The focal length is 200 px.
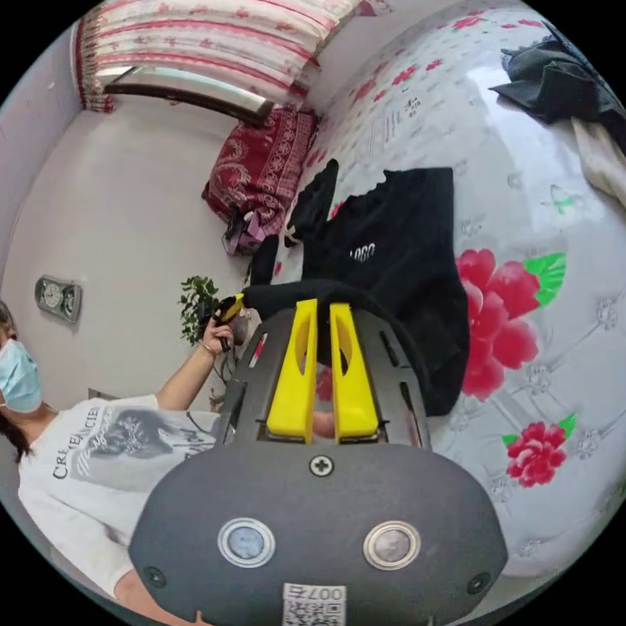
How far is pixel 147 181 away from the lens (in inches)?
44.03

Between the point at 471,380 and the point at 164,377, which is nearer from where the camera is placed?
the point at 471,380

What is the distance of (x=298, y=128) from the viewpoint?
114.8 centimetres

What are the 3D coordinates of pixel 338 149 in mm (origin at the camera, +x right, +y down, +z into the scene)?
(120, -771, 787)

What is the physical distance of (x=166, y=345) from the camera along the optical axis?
1.314 metres

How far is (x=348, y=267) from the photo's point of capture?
477 millimetres

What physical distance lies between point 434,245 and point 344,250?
0.861 feet

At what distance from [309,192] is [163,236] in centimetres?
123.8

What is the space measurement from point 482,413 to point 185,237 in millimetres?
1838

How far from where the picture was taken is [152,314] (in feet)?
4.122

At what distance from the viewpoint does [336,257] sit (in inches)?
20.45

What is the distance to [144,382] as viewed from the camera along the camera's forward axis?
1.192m

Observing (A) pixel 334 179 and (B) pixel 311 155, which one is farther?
(B) pixel 311 155

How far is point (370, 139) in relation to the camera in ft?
1.838

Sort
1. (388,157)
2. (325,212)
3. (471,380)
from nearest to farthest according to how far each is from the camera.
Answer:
(471,380) → (388,157) → (325,212)

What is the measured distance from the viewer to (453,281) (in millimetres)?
248

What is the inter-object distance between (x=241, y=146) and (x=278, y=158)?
28.2cm

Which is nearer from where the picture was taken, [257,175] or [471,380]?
[471,380]

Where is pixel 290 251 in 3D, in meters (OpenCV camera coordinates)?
(-0.106, -0.291, 0.936)

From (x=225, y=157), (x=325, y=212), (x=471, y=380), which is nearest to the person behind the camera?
(x=471, y=380)

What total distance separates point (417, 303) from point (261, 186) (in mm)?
1225

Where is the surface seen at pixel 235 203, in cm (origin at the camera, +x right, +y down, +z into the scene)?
(-54.4, -76.2, 125.6)

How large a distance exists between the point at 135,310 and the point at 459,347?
1.778 m
